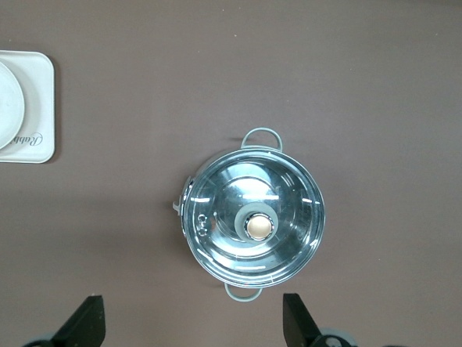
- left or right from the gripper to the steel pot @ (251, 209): right
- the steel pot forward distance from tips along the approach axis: 12 inches
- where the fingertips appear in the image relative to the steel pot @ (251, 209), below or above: below
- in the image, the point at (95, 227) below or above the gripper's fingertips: above
